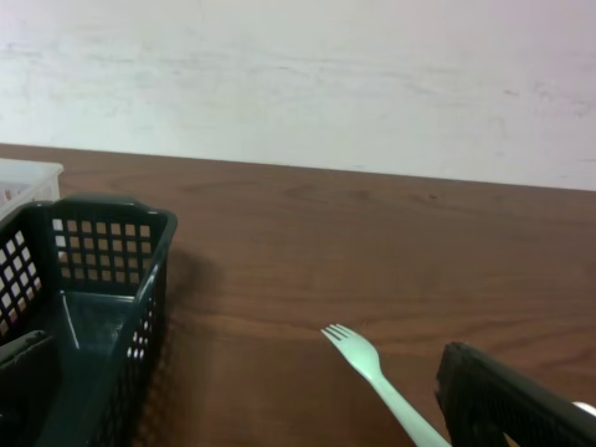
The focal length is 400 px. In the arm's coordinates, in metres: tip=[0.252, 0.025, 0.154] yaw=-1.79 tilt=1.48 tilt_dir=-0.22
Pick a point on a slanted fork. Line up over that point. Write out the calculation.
Slanted fork: pixel (380, 380)
Going straight down, the gripper lands: below the picture
Gap right in the picture: about 0.095 m
Gap up in the picture: about 0.131 m
Picture right, in the arm's axes = (cos(yaw), sin(yaw)) = (cos(-1.79), sin(-1.79)) = (-0.217, -0.976)
Picture up, in the arm's axes = (-sin(yaw), cos(yaw)) = (0.976, -0.217)
Move = gap right * picture right + gap up * picture up = 0.095 * (-0.217, -0.976) + 0.131 * (0.976, -0.217) = (0.107, -0.121) m
Goal = tip + move = (0.252, 0.025) + (0.107, -0.121) = (0.359, -0.096) m
Length of the move = sqrt(0.107^2 + (-0.121)^2) = 0.162 m
Lined up already (within 0.02 m)? 0.162 >= 0.02, so no
